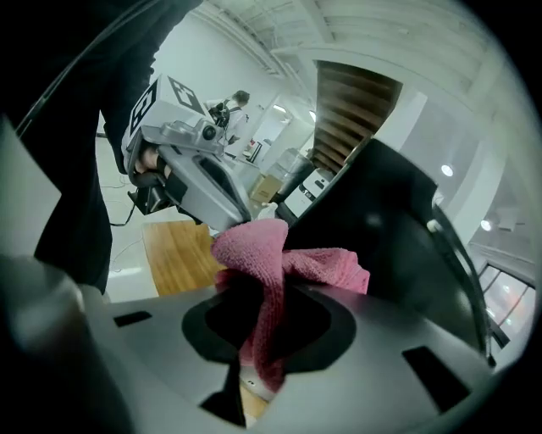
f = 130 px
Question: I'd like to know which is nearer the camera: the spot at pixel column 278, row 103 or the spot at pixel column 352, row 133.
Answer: spot at pixel column 352, row 133

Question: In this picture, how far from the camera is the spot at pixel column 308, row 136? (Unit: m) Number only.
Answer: 3.14

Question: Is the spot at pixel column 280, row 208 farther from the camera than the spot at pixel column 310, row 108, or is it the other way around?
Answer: spot at pixel column 310, row 108

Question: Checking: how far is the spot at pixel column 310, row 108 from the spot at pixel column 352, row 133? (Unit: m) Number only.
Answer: 1.72

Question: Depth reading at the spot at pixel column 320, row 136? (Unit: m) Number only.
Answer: 2.44

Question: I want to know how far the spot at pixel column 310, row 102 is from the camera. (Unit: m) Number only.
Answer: 2.46

